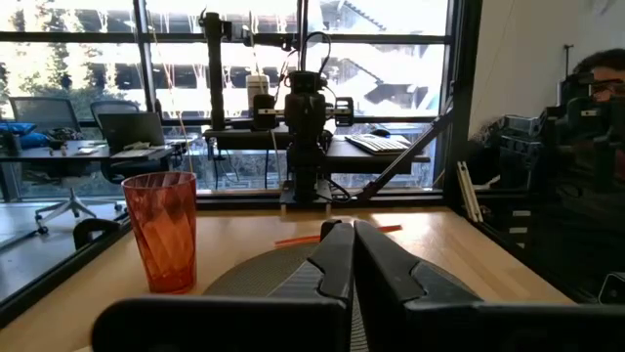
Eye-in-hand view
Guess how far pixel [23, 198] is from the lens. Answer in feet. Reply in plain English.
9.0 feet, roughly.
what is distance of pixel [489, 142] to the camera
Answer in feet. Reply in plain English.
The depth is 3.1 feet.
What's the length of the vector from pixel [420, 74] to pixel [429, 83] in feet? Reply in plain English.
roughly 0.4 feet
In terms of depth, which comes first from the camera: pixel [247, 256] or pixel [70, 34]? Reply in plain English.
pixel [247, 256]
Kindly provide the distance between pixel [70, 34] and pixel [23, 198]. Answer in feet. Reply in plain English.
They're about 4.9 feet apart.
